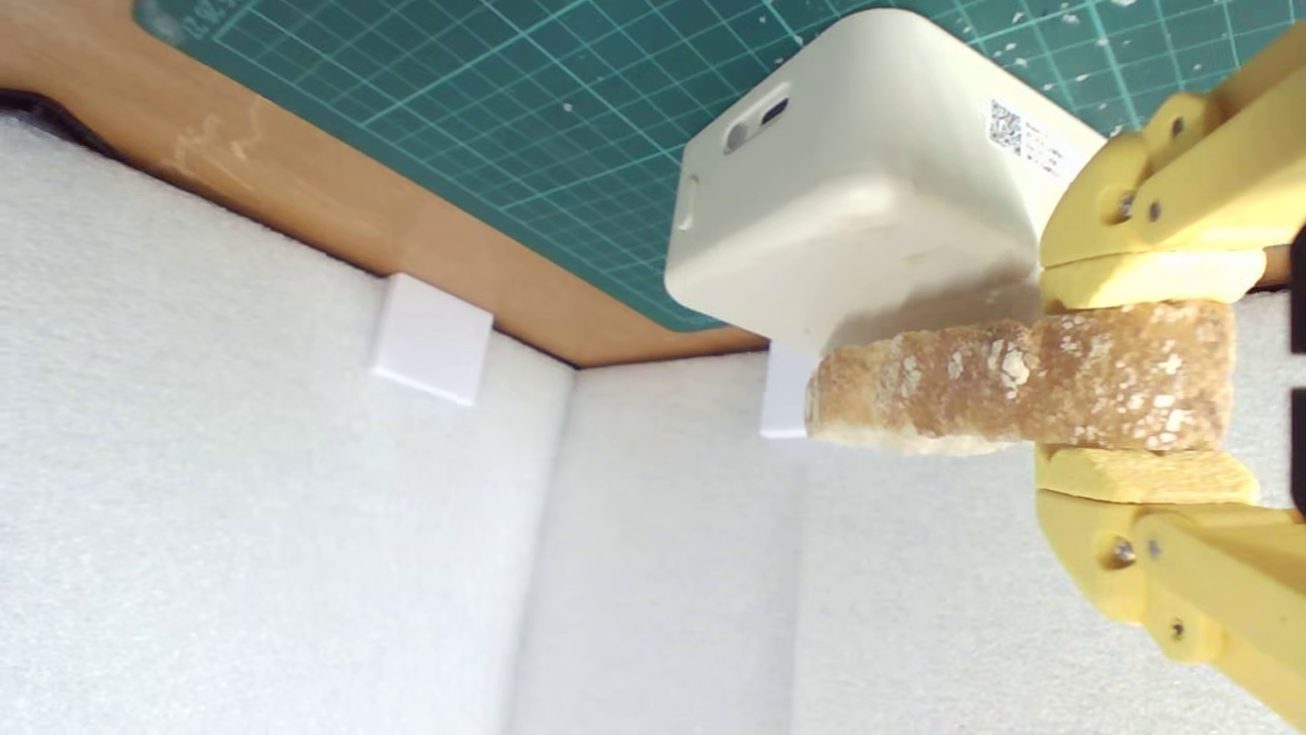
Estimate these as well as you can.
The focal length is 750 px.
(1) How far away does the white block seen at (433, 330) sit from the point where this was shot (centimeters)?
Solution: Roughly 49.7 centimetres.
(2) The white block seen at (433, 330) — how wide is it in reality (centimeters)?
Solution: Around 7.6 centimetres, I'd say.
